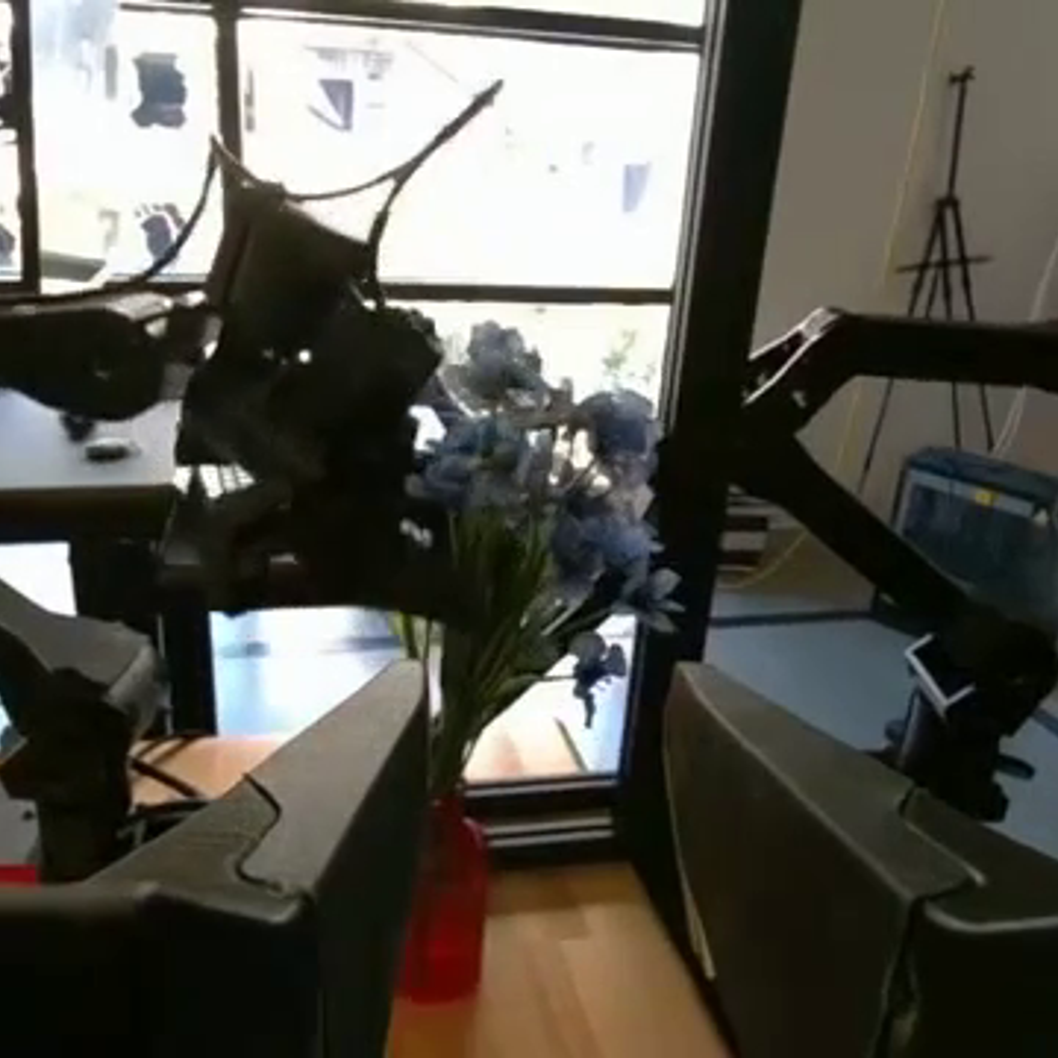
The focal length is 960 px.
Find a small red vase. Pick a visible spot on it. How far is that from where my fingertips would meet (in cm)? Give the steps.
Where the fingertips would meet: pixel (556, 708), depth ≈ 11.0 cm
Small red vase: pixel (442, 959), depth ≈ 52.2 cm
Forward = object depth - fingertip depth = 52.2 - 11.0 = 41.2 cm
Right of the fingertips ≈ -2.4 cm
Down from the fingertips ≈ 21.1 cm
Distance = √(forward² + right² + down²) = √(41.2² + (-2.4)² + 21.1²) = 46.4 cm
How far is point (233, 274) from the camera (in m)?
0.43
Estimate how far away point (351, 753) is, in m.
0.08
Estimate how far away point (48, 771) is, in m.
0.53
